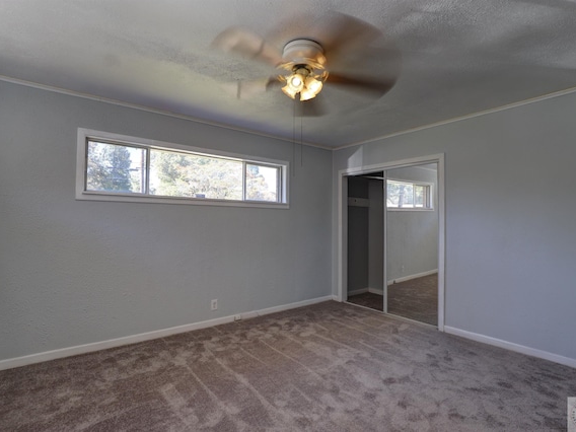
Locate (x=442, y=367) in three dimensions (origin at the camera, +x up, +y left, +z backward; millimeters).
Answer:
(-1356, -1378, -2631)

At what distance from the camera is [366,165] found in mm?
4391

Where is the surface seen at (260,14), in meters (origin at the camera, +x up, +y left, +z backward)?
(1.18, 0.17, -1.71)

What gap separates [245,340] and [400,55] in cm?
301

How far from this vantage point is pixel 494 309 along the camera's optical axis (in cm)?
314

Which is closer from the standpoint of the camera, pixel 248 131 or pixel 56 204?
pixel 56 204

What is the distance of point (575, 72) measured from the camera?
7.81 ft

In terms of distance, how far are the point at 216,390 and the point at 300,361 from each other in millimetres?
823

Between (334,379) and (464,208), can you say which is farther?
(464,208)

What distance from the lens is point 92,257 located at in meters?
2.82

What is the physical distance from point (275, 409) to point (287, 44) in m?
2.52

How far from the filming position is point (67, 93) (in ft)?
8.91

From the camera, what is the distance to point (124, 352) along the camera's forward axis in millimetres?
2820

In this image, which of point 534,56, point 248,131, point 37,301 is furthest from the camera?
point 248,131

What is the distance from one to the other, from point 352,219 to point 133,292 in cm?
361

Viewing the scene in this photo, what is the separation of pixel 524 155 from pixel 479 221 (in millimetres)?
777

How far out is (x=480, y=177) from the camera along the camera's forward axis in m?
3.28

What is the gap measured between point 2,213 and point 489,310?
4785 millimetres

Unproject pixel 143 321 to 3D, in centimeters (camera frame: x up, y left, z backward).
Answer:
(-115, 157, -311)

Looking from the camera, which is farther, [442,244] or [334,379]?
[442,244]

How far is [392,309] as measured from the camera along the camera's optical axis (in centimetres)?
418

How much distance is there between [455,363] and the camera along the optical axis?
271cm

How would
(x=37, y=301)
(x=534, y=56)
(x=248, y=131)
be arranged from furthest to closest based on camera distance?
(x=248, y=131)
(x=37, y=301)
(x=534, y=56)
